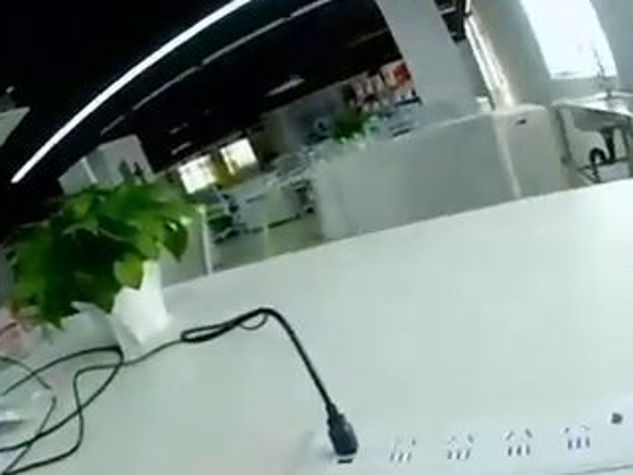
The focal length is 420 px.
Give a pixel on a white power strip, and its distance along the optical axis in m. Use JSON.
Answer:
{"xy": [492, 444], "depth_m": 0.237}

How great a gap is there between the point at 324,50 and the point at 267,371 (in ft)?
17.50

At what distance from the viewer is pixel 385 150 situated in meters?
0.89

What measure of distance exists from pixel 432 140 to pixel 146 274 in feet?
2.06

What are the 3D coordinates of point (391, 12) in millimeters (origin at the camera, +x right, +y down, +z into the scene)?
(971, -2722, 4467)

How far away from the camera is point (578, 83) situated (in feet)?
8.10

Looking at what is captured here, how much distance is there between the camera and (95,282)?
0.61 meters

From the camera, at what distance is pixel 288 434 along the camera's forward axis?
0.32 m

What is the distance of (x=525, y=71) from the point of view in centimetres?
380.4

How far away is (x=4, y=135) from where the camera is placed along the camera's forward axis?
10.736 feet

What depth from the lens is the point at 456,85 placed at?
4601 mm

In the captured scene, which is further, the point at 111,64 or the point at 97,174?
the point at 97,174

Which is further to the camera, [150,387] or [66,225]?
[66,225]

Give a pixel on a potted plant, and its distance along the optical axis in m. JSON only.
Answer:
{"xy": [97, 251], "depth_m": 0.595}

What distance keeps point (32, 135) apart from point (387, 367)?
4954 mm

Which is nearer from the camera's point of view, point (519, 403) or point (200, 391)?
point (519, 403)

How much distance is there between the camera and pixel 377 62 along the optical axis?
16.735ft

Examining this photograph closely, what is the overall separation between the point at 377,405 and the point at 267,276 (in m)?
0.52

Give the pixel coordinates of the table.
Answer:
(622,280)

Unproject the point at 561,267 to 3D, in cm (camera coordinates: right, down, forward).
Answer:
(28.7, 2.1, 42.9)
